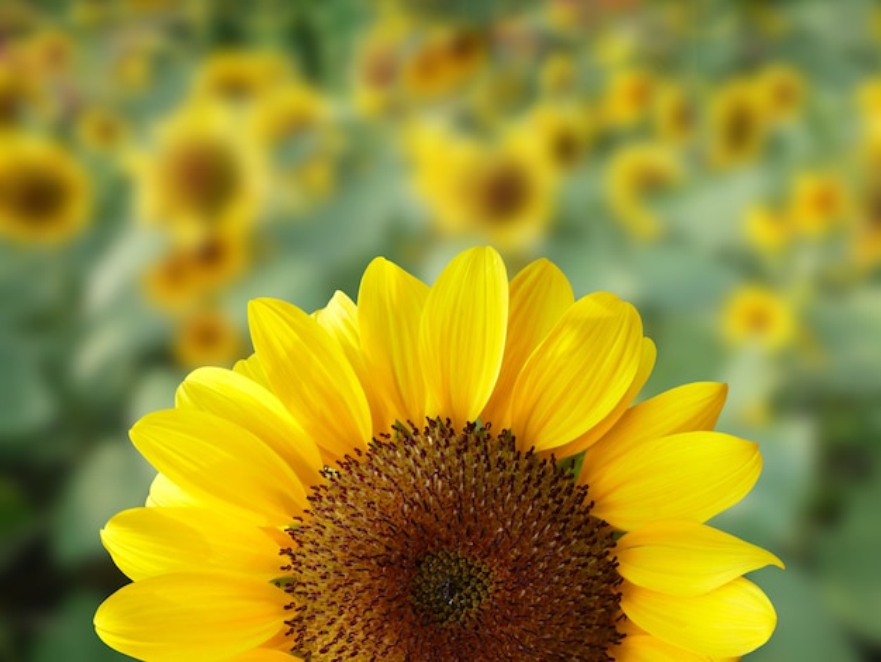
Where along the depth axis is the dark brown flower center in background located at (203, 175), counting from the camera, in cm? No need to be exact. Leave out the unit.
193
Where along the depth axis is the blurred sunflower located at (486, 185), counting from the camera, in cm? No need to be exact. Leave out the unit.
192
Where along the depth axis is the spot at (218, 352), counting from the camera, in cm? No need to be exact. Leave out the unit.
187
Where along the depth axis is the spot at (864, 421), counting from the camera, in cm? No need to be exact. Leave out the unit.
193
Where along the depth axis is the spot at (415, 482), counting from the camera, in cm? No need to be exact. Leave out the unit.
104
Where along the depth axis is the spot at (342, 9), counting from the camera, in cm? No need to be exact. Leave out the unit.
250
